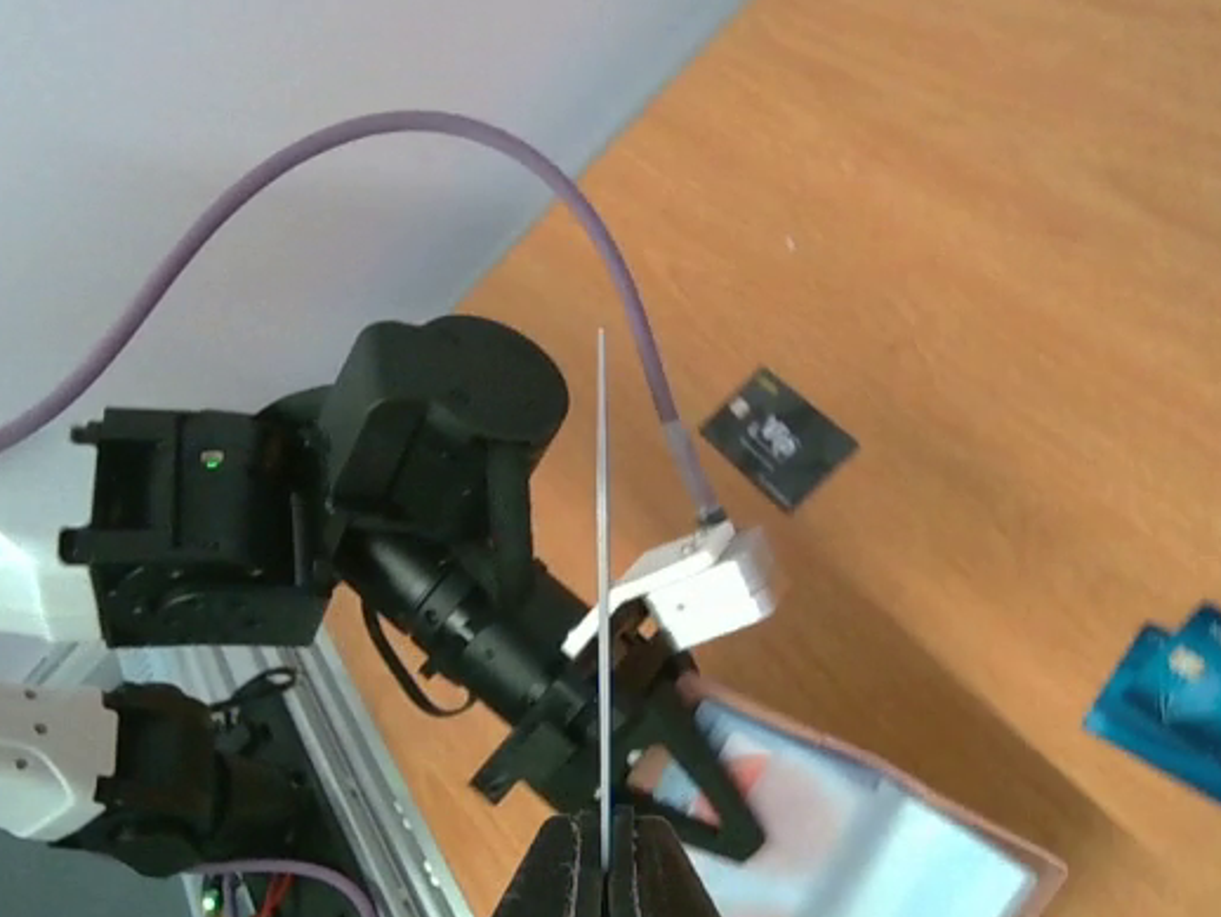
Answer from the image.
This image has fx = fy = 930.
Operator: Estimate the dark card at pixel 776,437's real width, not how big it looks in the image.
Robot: About 5.2 cm
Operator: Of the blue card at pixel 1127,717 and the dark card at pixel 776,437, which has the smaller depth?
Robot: The blue card
